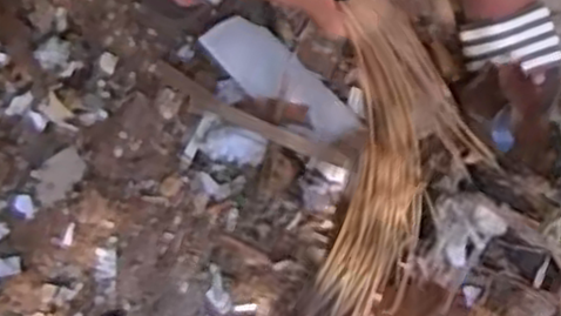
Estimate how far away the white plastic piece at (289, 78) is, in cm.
95.1
